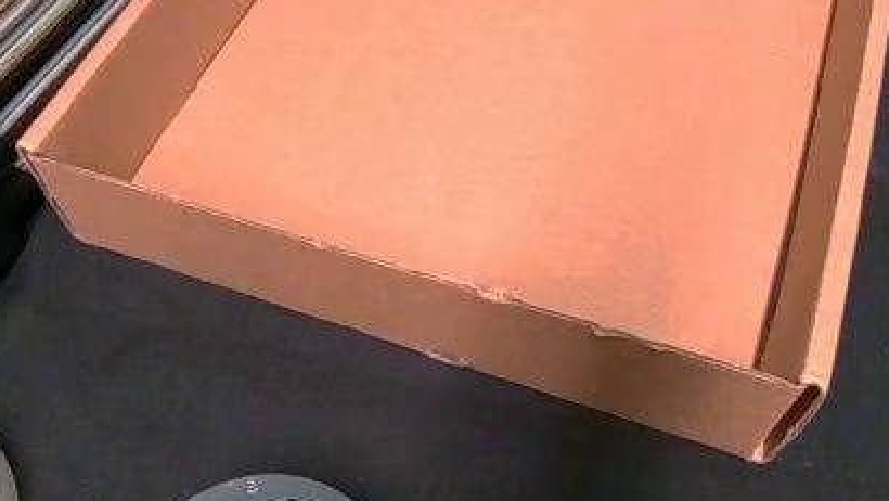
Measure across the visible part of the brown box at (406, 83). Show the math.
True span ≈ 20.1 cm
Edges: (110, 32), (866, 164)
Span in the image = √((866 − 110)² + (164 − 32)²) = 767 px
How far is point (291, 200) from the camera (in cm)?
25.3
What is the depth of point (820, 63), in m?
0.270
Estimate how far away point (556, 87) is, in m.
0.270
